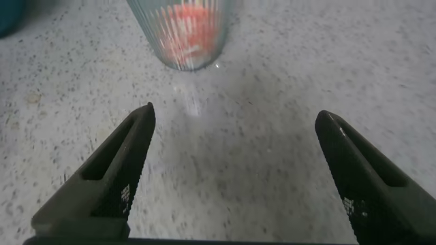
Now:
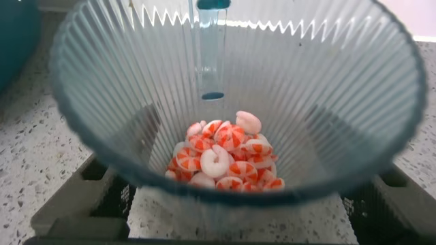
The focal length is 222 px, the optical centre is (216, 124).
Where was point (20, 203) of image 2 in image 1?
[71, 58]
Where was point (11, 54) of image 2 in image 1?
out of view
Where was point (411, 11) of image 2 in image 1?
out of view
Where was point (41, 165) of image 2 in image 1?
[75, 37]
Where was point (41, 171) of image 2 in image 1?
[77, 41]
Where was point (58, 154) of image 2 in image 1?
[85, 30]
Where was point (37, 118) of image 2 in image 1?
[62, 10]
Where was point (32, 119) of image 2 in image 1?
[59, 10]
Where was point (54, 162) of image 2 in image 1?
[83, 35]
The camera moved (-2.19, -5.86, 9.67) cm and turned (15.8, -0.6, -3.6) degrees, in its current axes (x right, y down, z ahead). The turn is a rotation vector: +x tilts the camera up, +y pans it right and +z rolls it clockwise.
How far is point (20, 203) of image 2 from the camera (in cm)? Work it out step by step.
In image 1: (71, 58)
Lens distortion: small
Corrected for the turn = (71, 58) rotated by (-15.8, 0.6, 3.6) degrees = (83, 113)
Shift in y = 113 - 203 = -90 px
Pixels from centre = 113 - 124 = -11 px
Depth = (focal length × move down - pixels from centre × move ahead) / shift = (222 × (-5.86) - (-11) × 9.67) / (-90) = (-1300.92 - (-106.37)) / (-90) = -1194.55 / (-90) = 13.3 cm
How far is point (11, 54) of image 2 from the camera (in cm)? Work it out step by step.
In image 1: out of view, so can't triangulate
Estimated depth ≈ 17.0 cm
